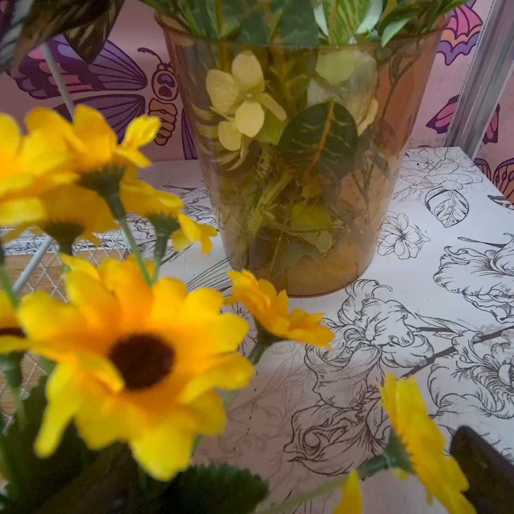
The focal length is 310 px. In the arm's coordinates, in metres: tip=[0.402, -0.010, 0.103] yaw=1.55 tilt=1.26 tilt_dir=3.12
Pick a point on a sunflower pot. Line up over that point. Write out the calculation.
Sunflower pot: pixel (303, 115)
Where the gripper would land: (300, 513)
Offset right in the picture: about 0.002 m
Offset up in the picture: about 0.124 m
Picture right, in the arm's axes = (cos(yaw), sin(yaw)) = (cos(1.55), sin(1.55)) = (0.021, 1.000)
Picture up, in the arm's axes = (-sin(yaw), cos(yaw)) = (-1.000, 0.021)
Move = offset right * picture right + offset up * picture up = 0.002 * (0.021, 1.000) + 0.124 * (-1.000, 0.021) = (-0.124, 0.005) m
New position = tip + move = (0.402, -0.010) + (-0.124, 0.005) = (0.278, -0.005) m
Length of the move = sqrt((-0.124)^2 + 0.005^2) = 0.124 m
Already lined up (within 0.02 m)? 0.124 >= 0.02, so no
